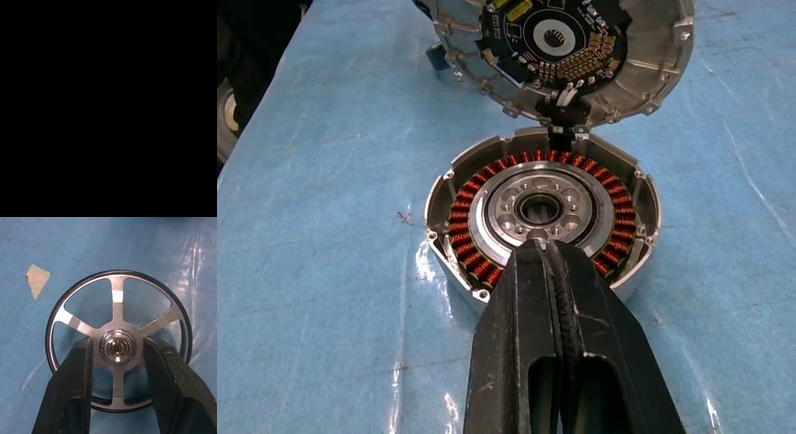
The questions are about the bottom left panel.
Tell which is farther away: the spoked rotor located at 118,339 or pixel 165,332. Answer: I think pixel 165,332.
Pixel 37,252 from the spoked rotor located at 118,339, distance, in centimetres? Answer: About 13.9 centimetres.
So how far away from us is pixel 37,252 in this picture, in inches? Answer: 6.9 inches.
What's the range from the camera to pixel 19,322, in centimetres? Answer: I'd estimate 15.7 centimetres.
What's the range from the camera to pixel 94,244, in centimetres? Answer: It's 16.5 centimetres away.
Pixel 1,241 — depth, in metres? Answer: Somewhere near 0.188 metres.
